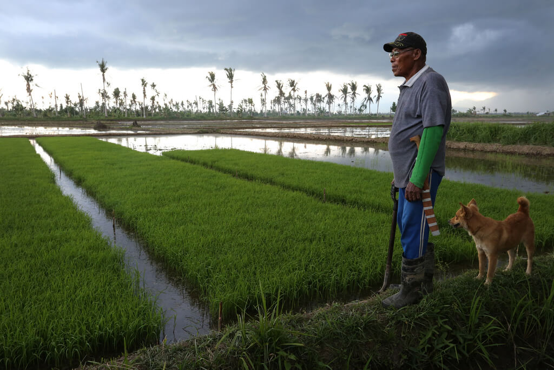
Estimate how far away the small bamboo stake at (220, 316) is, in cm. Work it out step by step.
Endpoints: (221, 301), (219, 331)
Actual size ≈ 17.8 cm
Size in pixels = √((221 - 219)² + (331 - 301)²) = 30 px
Focal length ≈ 350 px
Distance = focal length · actual size / size in pixels = 350 · 17.8 / 30 = 207.7 cm
